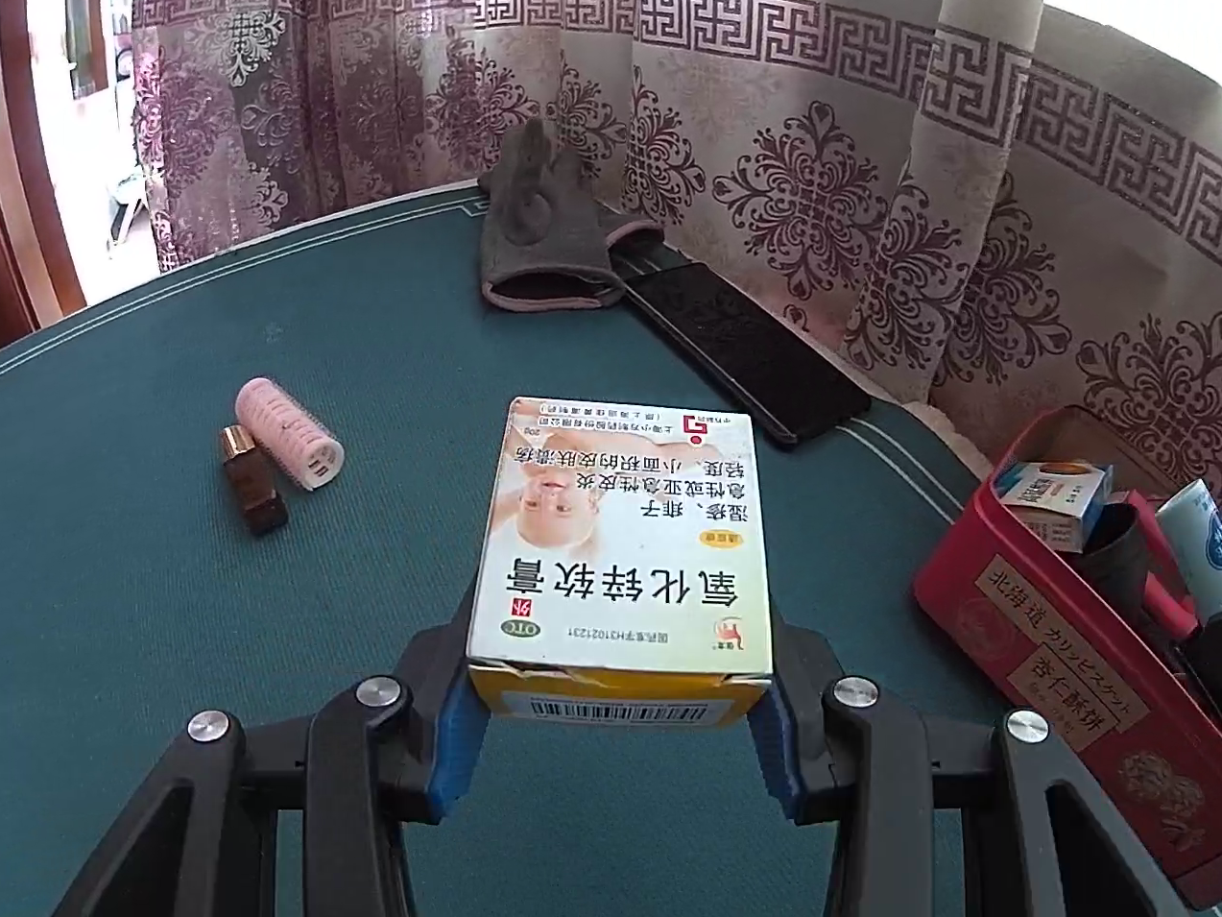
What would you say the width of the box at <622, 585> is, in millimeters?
44 millimeters.
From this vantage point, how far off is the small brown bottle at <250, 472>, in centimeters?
22.6 centimeters.
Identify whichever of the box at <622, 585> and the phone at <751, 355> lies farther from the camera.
The phone.
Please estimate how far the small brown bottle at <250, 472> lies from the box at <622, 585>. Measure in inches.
8.5 inches.
